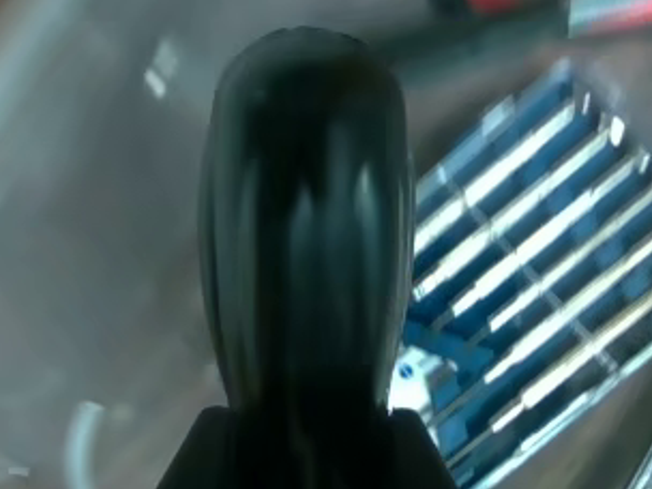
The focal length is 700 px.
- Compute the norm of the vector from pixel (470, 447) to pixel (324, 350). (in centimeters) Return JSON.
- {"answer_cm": 11.4}
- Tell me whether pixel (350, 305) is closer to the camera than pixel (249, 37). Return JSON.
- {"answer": true}
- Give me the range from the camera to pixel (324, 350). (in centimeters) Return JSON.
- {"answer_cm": 7.9}
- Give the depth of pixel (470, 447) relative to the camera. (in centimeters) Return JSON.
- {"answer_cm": 18.0}
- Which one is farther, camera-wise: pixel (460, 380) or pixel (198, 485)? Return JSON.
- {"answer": "pixel (460, 380)"}
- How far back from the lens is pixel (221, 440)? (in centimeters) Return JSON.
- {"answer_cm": 8.3}
